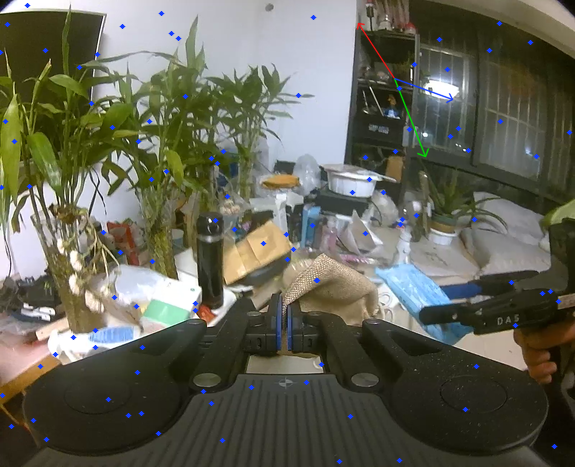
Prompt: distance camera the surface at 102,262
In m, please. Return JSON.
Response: {"value_m": 0.30}

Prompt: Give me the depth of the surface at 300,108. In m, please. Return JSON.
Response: {"value_m": 1.52}

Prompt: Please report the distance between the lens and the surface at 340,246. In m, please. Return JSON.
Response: {"value_m": 1.01}

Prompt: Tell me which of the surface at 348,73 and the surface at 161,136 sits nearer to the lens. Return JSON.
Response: {"value": "surface at 161,136"}

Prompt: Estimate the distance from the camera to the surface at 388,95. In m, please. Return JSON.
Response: {"value_m": 1.35}

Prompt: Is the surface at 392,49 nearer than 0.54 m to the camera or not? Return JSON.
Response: {"value": false}

